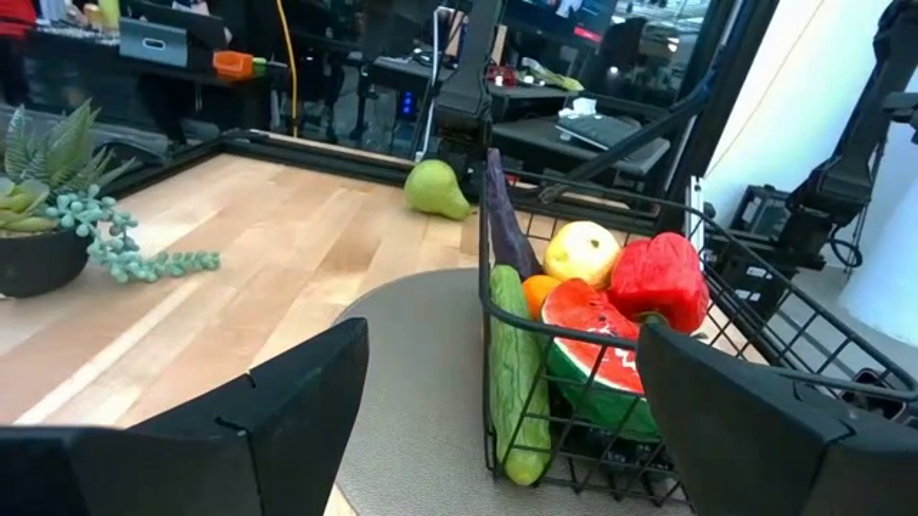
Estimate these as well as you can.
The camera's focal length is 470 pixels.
**Question:** Depth to the eggplant, please. Roughly is fine.
**Answer:** 44 centimetres

**Question:** Wider than 5 centimetres? I mean the pear @ (435, 195). Write 1 for yes and 0 for no.
**Answer:** 1

**Question:** Give me the range from the camera to the yellow fruit @ (581, 251). Roughly is fine.
**Answer:** 43 centimetres

**Question:** Which lies at the greater depth: the basket @ (620, 443) or the red pepper @ (657, 287)?
**Answer:** the red pepper

